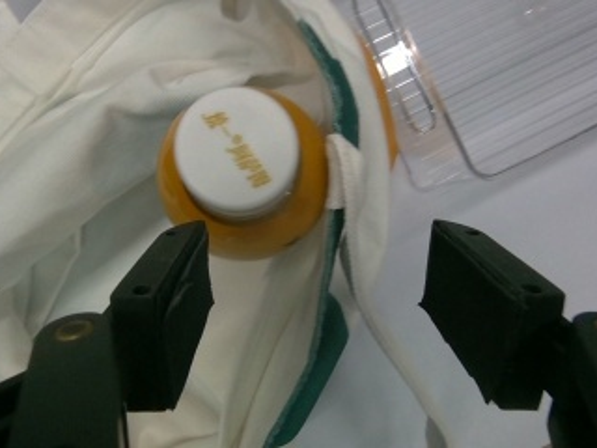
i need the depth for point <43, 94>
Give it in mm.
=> 208 millimetres
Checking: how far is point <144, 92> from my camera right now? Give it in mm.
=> 162 millimetres
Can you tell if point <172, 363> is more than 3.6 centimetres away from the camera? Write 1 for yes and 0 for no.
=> 1
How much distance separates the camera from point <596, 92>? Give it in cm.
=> 28.2 centimetres
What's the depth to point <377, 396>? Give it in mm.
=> 266 millimetres
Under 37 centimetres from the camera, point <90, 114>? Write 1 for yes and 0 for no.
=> 1
